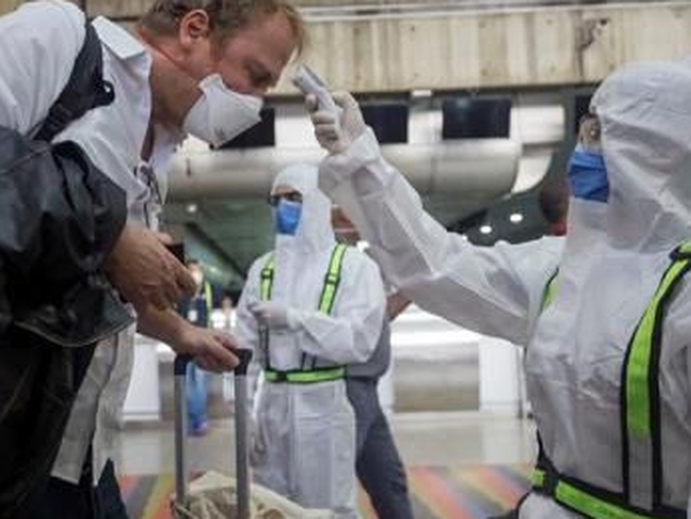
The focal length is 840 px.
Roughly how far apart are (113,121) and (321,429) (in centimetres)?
228

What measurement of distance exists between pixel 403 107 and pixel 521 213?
8931mm

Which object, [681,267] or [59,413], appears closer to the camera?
[59,413]

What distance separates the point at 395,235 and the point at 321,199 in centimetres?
187

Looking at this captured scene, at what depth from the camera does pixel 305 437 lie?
3.18 meters

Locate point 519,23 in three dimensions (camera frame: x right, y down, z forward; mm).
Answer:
(1611, -2198, 8039)

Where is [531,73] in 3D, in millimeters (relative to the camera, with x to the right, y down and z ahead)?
(1719, -1728, 8027)

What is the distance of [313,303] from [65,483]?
232 cm

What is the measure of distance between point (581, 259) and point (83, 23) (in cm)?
90

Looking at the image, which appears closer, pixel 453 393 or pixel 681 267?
pixel 681 267

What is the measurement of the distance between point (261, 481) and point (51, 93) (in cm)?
255

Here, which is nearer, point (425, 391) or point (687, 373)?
point (687, 373)

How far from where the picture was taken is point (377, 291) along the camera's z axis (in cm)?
343

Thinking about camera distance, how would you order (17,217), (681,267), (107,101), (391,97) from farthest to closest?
(391,97) → (681,267) → (107,101) → (17,217)

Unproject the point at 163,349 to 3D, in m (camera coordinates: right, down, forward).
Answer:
(-1.90, 0.94, 8.68)

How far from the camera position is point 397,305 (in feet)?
14.0

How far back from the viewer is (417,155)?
7.99m

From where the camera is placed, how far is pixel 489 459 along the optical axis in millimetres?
6103

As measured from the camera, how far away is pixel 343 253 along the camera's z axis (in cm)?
351

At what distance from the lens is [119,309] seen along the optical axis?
0.93m

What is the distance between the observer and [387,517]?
10.9 ft

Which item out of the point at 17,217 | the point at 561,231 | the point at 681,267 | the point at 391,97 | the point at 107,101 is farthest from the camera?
the point at 391,97

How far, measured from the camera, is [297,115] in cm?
817
